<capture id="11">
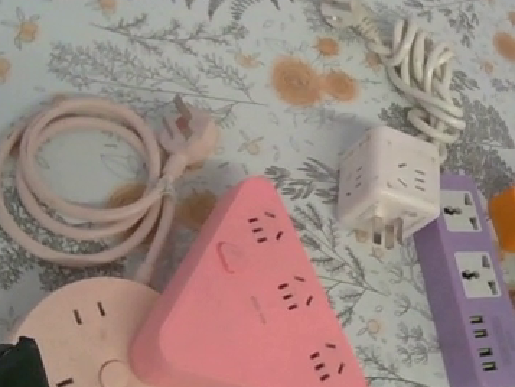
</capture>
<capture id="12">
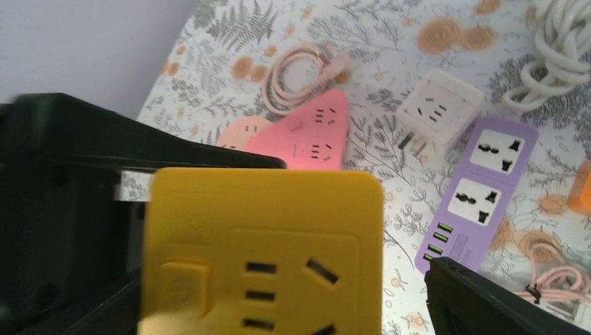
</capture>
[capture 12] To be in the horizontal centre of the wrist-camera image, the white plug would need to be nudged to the left.
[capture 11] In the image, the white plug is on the right.
